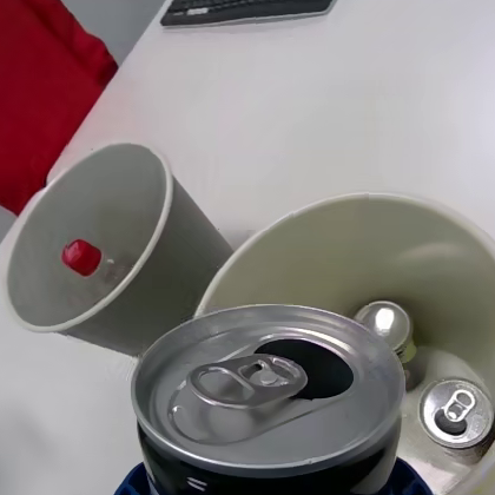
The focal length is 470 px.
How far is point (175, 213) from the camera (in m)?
0.404
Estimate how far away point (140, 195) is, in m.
0.506
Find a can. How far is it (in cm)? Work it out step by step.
Position in the image: (451, 414)
Edges: (420, 415), (493, 415)
Size in pixels = 493 - 420 = 73 px
Physical size ≈ 5.2 cm
Depth = focal length × physical size / size in pixels = 470 × 5.2 / 73 = 33.5 cm
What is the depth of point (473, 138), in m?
0.541
